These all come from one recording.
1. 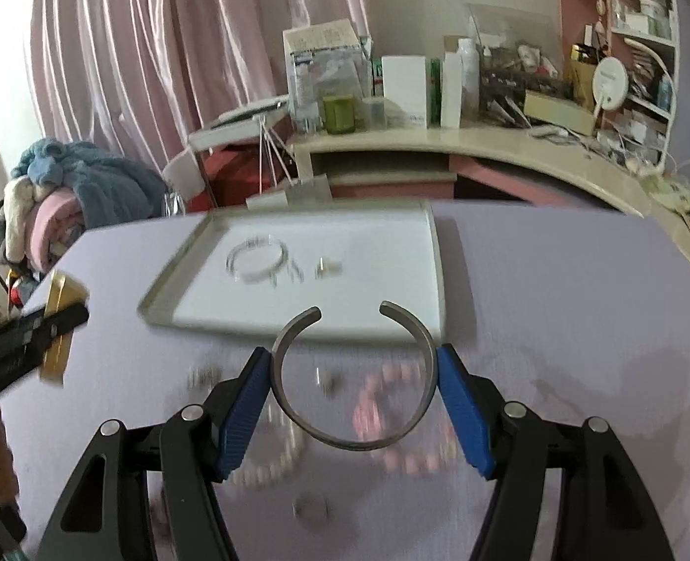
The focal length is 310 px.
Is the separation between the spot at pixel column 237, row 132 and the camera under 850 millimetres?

yep

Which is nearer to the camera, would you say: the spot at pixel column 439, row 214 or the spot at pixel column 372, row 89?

the spot at pixel column 439, row 214

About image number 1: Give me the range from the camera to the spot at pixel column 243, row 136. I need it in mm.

approx. 612 millimetres

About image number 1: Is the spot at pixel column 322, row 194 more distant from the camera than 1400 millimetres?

nope

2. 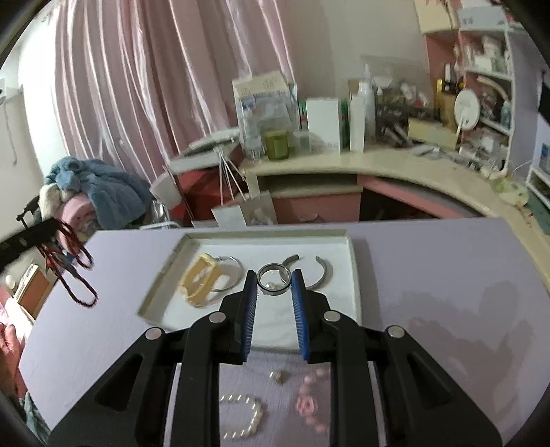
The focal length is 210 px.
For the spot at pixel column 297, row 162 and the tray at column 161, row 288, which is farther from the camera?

the spot at pixel column 297, row 162

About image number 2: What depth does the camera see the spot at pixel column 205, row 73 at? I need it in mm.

approx. 737 millimetres

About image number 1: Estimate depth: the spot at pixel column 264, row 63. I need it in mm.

approx. 786 millimetres

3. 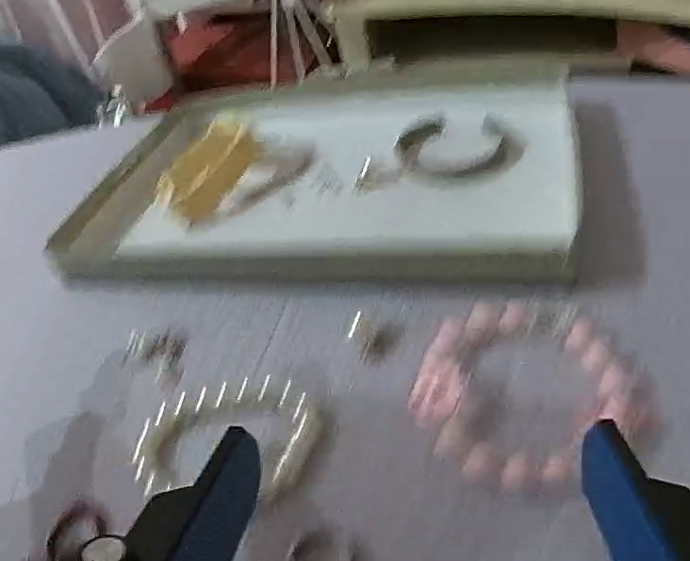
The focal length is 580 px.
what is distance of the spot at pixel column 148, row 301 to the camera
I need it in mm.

approx. 303 millimetres

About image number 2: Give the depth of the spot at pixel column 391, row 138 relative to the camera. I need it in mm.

approx. 675 millimetres

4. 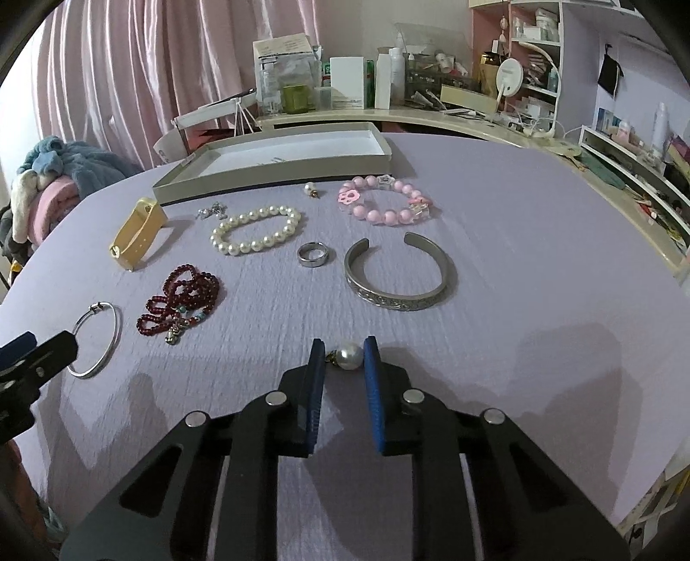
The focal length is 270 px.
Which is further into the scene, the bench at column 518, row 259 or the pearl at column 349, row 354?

the bench

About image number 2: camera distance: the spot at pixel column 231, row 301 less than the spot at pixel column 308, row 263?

yep

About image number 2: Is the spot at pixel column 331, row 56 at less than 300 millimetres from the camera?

nope

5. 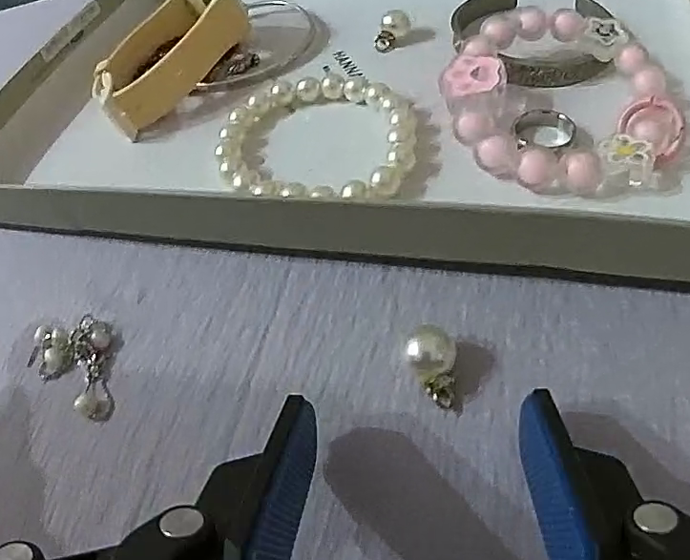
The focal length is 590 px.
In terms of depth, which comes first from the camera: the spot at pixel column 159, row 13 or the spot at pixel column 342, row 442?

the spot at pixel column 342, row 442

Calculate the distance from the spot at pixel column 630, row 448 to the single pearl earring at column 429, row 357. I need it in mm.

approx. 51 millimetres

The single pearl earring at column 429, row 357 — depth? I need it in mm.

approx. 134 millimetres

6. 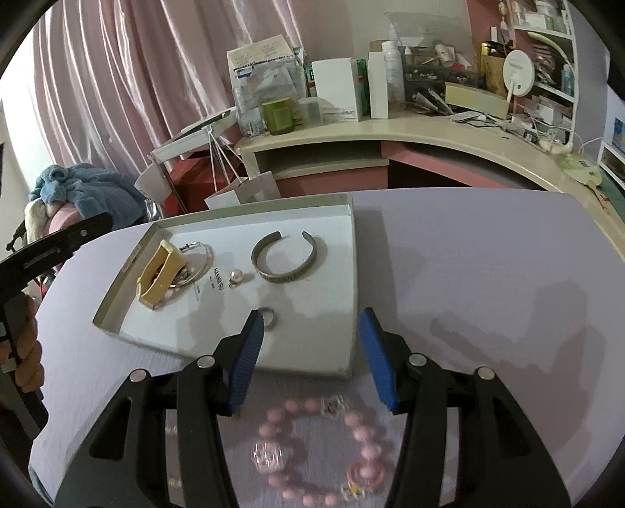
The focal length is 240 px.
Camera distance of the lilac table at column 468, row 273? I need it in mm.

approx. 186 millimetres

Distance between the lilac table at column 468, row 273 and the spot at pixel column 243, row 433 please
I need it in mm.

approx. 227 millimetres

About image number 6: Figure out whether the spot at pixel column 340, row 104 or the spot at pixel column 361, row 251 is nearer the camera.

the spot at pixel column 361, row 251

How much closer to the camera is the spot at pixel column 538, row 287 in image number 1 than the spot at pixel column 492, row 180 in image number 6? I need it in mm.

146 millimetres

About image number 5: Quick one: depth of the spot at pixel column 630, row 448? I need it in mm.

approx. 116 millimetres

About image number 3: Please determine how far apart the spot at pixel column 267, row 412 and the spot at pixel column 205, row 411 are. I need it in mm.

approx. 28 millimetres

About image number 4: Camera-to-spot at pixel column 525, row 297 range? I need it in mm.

approx. 150 millimetres

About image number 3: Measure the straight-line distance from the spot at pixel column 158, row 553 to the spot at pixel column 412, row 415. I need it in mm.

approx. 145 millimetres

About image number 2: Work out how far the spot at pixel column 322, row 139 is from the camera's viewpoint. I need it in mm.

approx. 663 millimetres

